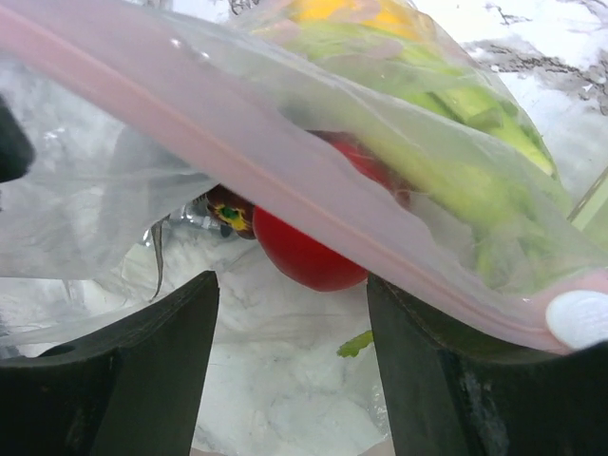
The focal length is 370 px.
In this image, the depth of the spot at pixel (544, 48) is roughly 10.3 inches.
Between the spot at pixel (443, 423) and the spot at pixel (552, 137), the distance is 9.8 inches.
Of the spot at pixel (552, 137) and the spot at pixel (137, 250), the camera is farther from the spot at pixel (137, 250).
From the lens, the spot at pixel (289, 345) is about 10.7 inches away.
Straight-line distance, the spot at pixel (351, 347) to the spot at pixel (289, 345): 1.8 inches.
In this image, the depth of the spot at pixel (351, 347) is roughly 10.2 inches.
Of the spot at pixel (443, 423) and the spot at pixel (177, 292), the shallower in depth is the spot at pixel (443, 423).
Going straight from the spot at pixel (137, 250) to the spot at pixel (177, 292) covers 9.2 inches.
